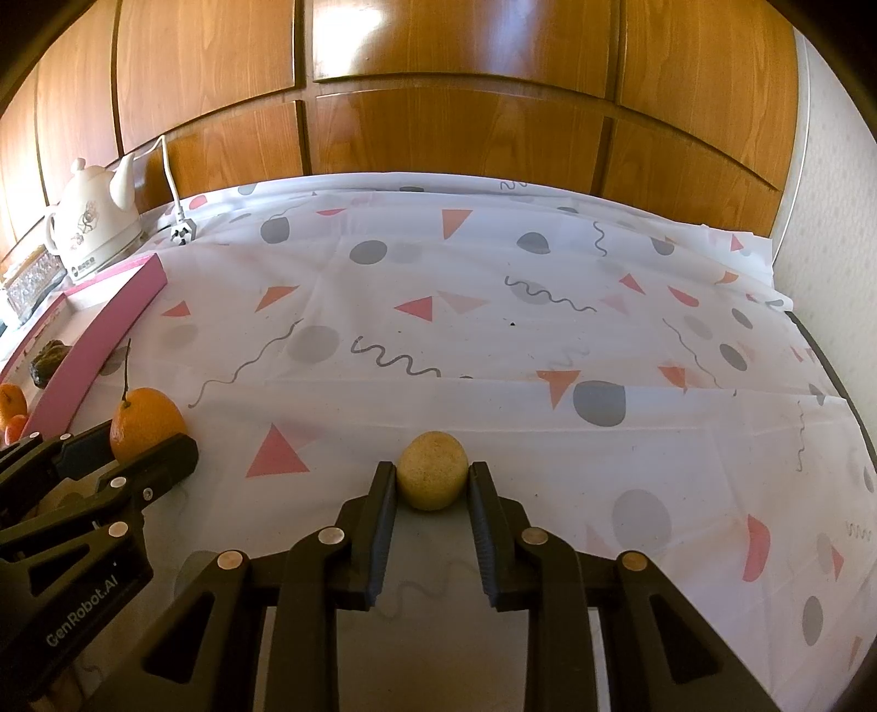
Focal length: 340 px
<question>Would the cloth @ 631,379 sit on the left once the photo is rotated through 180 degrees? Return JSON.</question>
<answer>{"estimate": "yes"}</answer>
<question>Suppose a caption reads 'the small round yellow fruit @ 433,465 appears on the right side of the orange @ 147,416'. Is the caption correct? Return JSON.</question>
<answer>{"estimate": "yes"}</answer>
